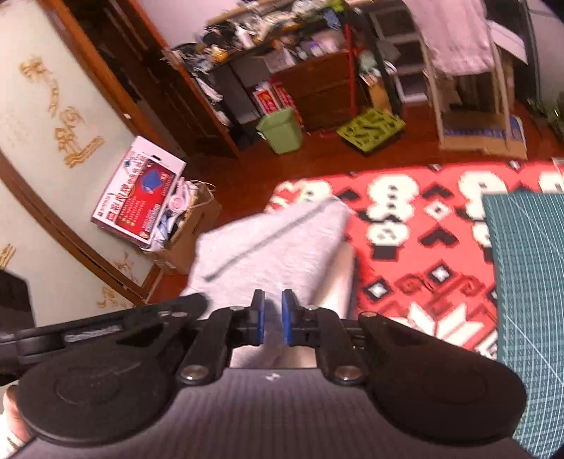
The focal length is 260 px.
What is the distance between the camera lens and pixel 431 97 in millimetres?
1205

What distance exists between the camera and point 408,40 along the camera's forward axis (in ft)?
3.669

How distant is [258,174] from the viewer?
1705mm

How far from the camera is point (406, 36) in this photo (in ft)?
3.627

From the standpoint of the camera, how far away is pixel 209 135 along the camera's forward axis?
2128mm

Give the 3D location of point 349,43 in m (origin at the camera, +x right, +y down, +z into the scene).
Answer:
(0.438, -1.052, 1.132)

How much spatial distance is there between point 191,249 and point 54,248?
0.758 meters

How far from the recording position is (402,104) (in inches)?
56.45

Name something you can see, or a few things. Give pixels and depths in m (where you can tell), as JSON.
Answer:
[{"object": "green cutting mat", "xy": [529, 282]}, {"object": "cardboard box", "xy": [183, 230], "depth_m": 1.291}]

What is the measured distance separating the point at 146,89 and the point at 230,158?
1255 millimetres

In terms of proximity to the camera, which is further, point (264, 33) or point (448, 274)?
point (264, 33)

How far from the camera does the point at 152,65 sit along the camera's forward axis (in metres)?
1.787

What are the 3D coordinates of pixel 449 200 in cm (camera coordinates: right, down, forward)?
(21.3, -3.8, 25.7)

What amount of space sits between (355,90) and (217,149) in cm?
132.7

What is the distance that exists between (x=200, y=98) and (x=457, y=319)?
1954mm

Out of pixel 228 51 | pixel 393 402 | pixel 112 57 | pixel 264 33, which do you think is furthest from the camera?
pixel 112 57

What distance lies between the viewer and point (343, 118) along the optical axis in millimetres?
1533

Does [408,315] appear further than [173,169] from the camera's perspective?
No
